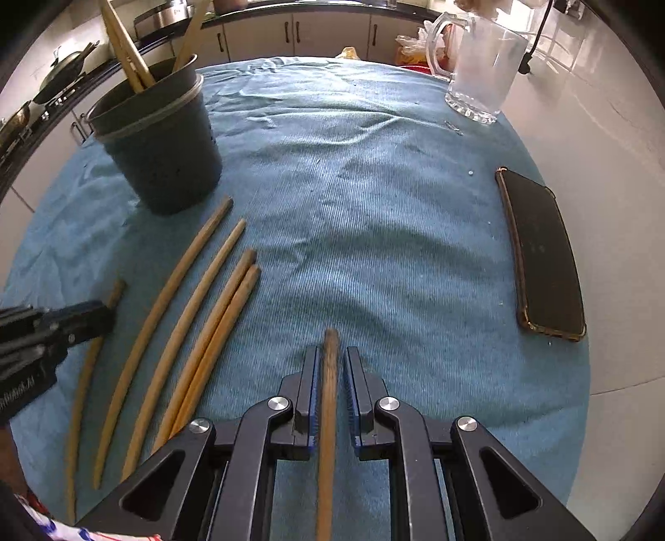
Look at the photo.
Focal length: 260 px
What is the distance between the camera and pixel (521, 161)?
Around 21.0 centimeters.
Distance from pixel (350, 116) to pixel (429, 141)?
Around 8.2 centimeters.
Range to pixel (523, 137)?
Around 32.0 centimeters.
Does pixel (261, 189) fall at a range of less than 8 centimeters from the camera? (Y/N)
N.
